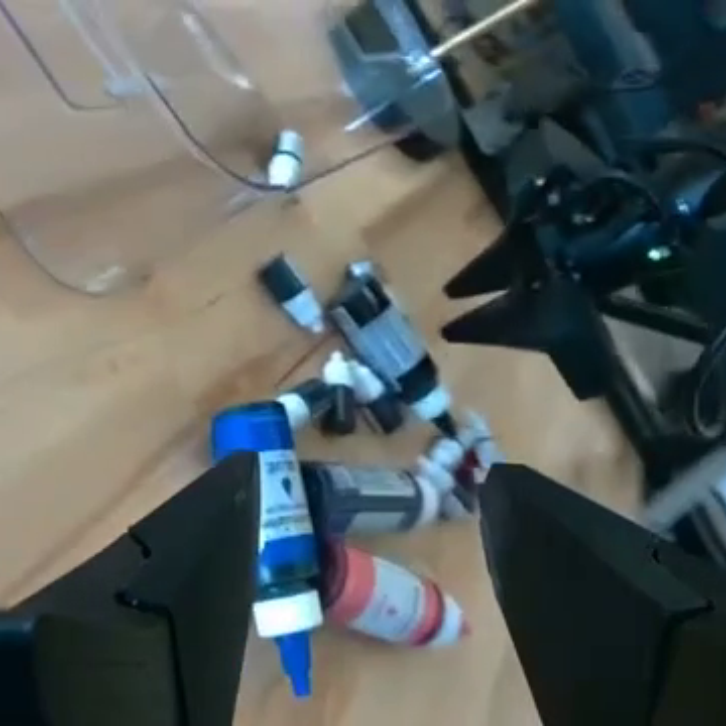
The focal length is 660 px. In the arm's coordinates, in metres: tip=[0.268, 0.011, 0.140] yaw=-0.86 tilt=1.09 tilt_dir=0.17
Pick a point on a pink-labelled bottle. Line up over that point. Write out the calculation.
Pink-labelled bottle: at (382, 601)
Going straight down, the gripper lands at: (37, 591)
Offset right in the image: about 0.124 m
Offset up in the image: about 0.008 m
Image right, in the arm's axes = (cos(yaw), sin(yaw)) = (cos(-0.86), sin(-0.86)) = (0.652, -0.758)
Image up, in the arm's axes = (-sin(yaw), cos(yaw)) = (0.758, 0.652)
Move = offset right * image right + offset up * image up = 0.124 * (0.652, -0.758) + 0.008 * (0.758, 0.652) = (0.087, -0.089) m
Goal = tip + move = (0.268, 0.011) + (0.087, -0.089) = (0.355, -0.078) m
Length of the move = sqrt(0.087^2 + (-0.089)^2) = 0.124 m
Lined up before moving (within 0.02 m)? 0.124 >= 0.02, so no
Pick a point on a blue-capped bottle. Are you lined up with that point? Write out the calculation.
Blue-capped bottle: at (253, 426)
Going straight down, the gripper lands at: (37, 591)
Offset right in the image: about 0.059 m
Offset up in the image: about 0.064 m
Image right, in the arm's axes = (cos(yaw), sin(yaw)) = (cos(-0.86), sin(-0.86)) = (0.652, -0.758)
Image up, in the arm's axes = (-sin(yaw), cos(yaw)) = (0.758, 0.652)
Move = offset right * image right + offset up * image up = 0.059 * (0.652, -0.758) + 0.064 * (0.758, 0.652) = (0.087, -0.003) m
Goal = tip + move = (0.268, 0.011) + (0.087, -0.003) = (0.355, 0.008) m
Length of the move = sqrt(0.087^2 + (-0.003)^2) = 0.087 m
Lined up (within 0.02 m)? 0.087 >= 0.02, so no
